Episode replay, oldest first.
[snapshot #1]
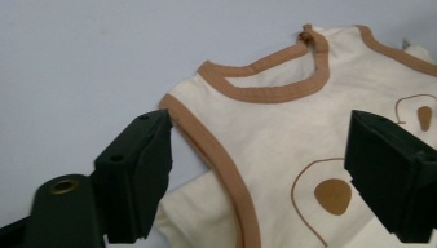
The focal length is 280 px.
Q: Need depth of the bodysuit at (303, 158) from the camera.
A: Maybe 18.6 centimeters.
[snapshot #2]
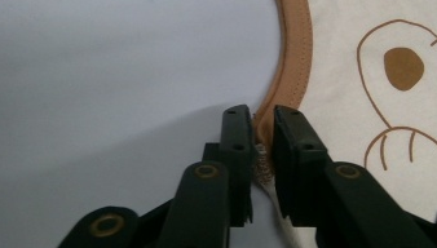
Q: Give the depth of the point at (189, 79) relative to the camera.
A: Approximately 11.4 centimeters.
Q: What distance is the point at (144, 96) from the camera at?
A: Around 11.0 centimeters.
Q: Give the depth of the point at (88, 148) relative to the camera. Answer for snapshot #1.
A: The depth is 17.5 centimeters.
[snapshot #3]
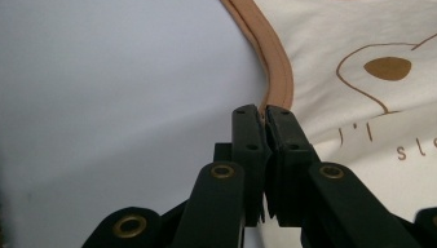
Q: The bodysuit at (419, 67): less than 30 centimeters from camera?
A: yes
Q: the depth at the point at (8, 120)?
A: Roughly 13.8 centimeters.
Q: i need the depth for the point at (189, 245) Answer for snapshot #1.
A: 15.1 centimeters, roughly.
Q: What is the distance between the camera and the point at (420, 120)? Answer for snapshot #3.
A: About 16.2 centimeters.
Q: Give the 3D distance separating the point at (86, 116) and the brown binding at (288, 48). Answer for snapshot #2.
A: Around 8.6 centimeters.
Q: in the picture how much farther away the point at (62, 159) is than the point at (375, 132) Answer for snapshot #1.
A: That's about 8.6 centimeters.
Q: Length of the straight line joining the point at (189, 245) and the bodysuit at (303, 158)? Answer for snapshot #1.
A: The distance is about 9.1 centimeters.
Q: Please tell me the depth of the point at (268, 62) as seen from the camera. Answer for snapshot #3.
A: Close to 16.1 centimeters.
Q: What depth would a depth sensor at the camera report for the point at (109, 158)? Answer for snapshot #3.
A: Close to 13.8 centimeters.
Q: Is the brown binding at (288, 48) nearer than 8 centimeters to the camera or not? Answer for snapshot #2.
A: no
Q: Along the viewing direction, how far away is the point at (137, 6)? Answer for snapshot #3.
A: I'd estimate 16.9 centimeters.
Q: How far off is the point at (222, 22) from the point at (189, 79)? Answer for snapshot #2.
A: Best guess: 3.1 centimeters.
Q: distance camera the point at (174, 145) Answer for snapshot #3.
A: Roughly 14.3 centimeters.
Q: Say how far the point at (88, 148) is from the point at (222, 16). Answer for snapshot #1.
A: Straight line: 16.5 centimeters.
